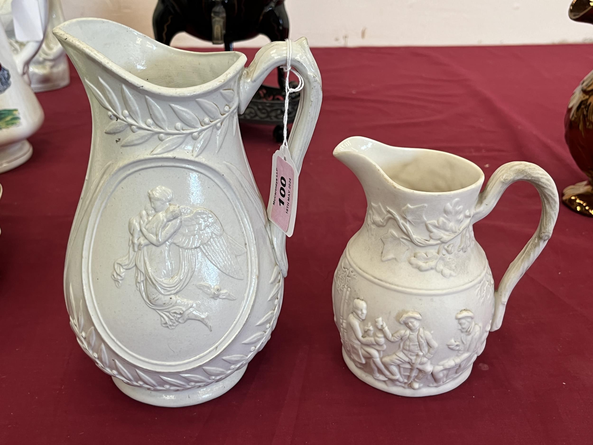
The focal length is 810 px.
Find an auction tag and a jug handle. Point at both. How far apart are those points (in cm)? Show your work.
Auction tag: pixel (283, 191), depth ~ 49.4 cm
Jug handle: pixel (302, 114), depth ~ 49.0 cm
Offset across the image ~ 4.8 cm
Depth offset = 49.4 - 49.0 = 0.4 cm
Straight-line distance = sqrt(offset across the image**2 + depth offset**2) = sqrt(4.8**2 + 0.4**2) = 4.8 cm
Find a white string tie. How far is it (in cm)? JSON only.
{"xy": [288, 93], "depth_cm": 48.4}
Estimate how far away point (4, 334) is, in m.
0.567
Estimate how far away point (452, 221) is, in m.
0.482
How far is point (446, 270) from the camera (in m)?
0.489
